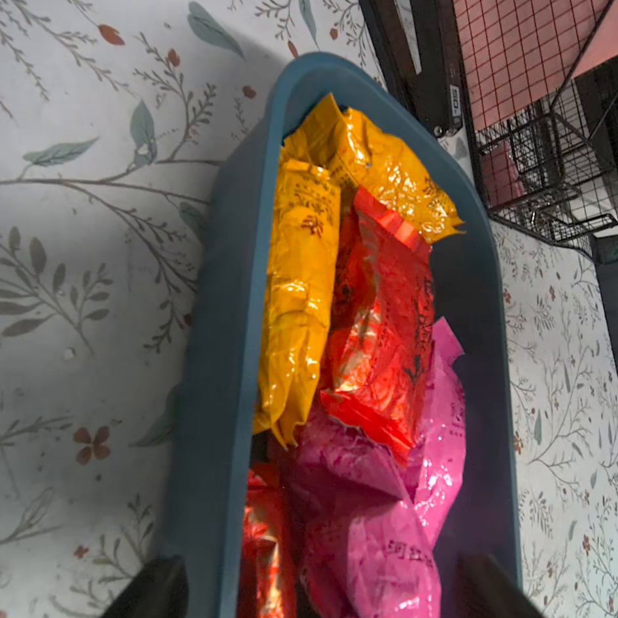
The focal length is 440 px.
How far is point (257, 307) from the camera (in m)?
0.122
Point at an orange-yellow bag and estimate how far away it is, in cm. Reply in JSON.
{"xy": [303, 221], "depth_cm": 15.0}
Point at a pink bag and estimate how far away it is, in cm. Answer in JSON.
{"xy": [434, 466], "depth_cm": 18.0}
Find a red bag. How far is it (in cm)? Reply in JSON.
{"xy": [377, 354], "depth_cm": 15.3}
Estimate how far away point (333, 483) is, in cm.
14.2
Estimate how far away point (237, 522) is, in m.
0.106
